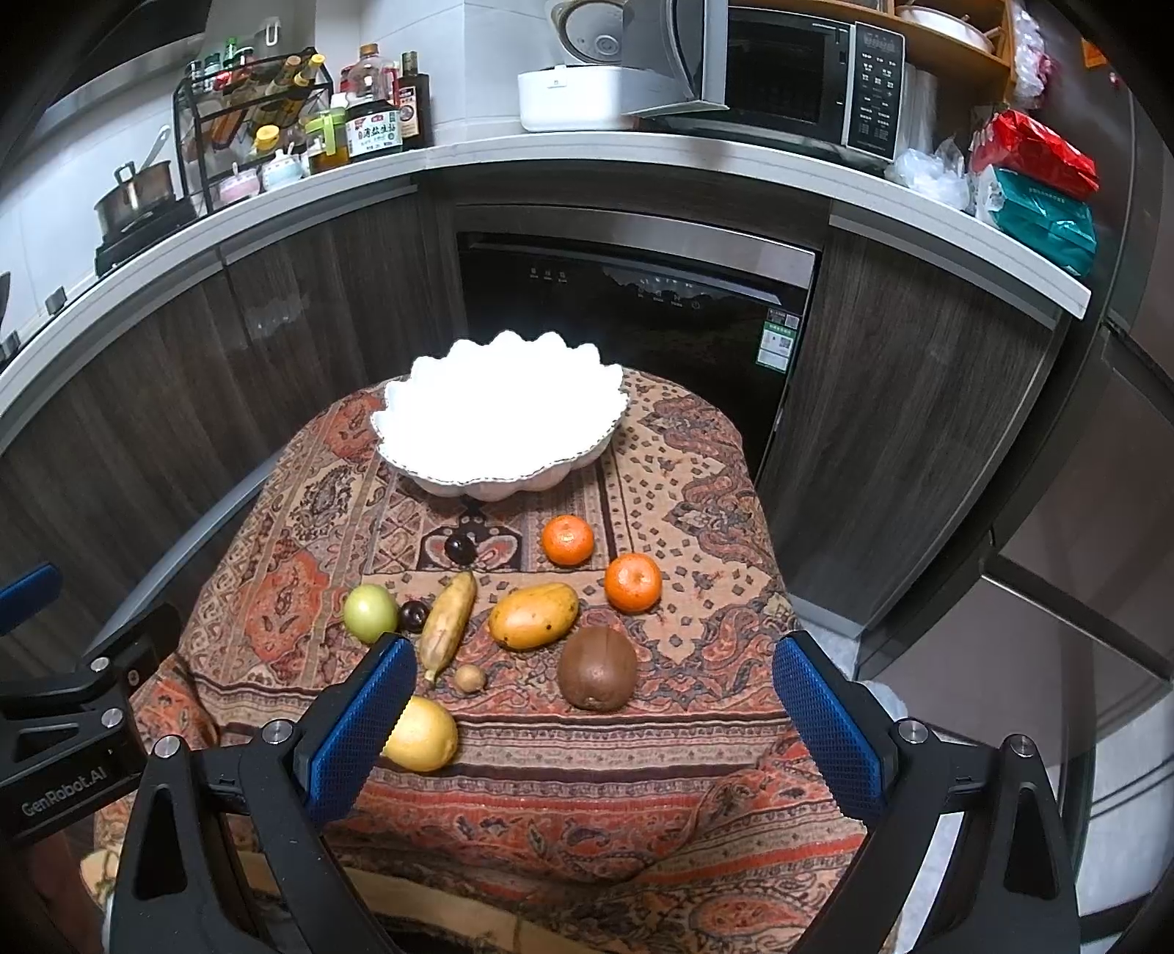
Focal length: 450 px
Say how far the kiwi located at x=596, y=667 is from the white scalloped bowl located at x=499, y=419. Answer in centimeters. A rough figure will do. 35 centimeters
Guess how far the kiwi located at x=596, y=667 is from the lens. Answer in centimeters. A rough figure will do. 29 centimeters
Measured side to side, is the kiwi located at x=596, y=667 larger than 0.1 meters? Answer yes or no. No
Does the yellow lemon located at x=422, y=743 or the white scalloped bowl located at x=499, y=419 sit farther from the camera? The white scalloped bowl
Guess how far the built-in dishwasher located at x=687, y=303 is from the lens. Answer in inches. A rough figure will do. 22 inches
